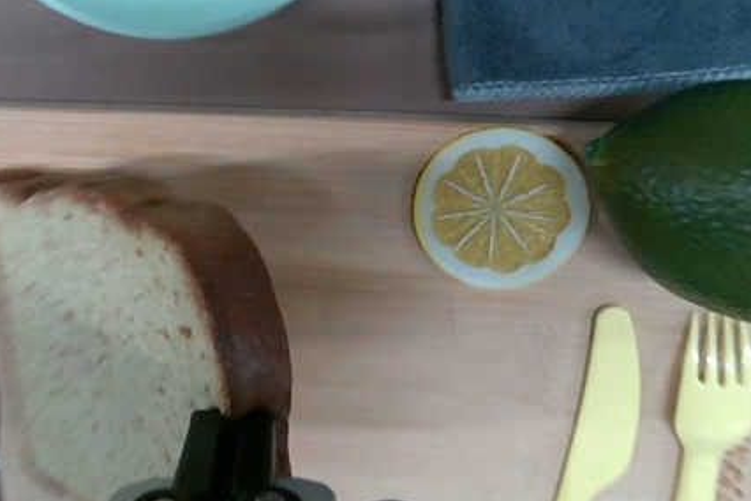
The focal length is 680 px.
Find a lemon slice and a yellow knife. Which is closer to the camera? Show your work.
Lemon slice: at (499, 203), depth ~ 23.3 cm
Yellow knife: at (602, 445), depth ~ 25.7 cm
Compare the depths: 23.3 < 25.7
Closer to the camera: lemon slice
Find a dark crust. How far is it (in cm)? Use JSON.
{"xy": [226, 263], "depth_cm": 15.1}
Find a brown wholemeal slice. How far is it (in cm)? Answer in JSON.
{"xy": [127, 307], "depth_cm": 16.0}
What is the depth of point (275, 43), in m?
0.241
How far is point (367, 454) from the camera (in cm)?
27.6
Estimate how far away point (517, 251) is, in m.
0.238
